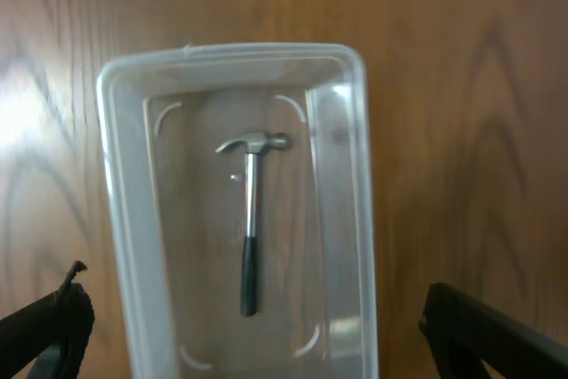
1. Hey, is the hand aimed at the hammer to within about 2 cm?
nope
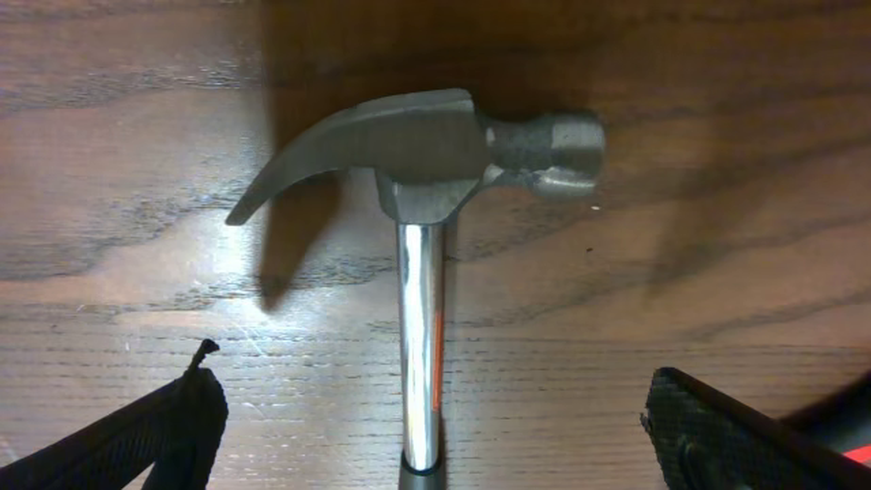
2. Hey, is the hand aimed at the hammer to within about 4.1 cm?
nope
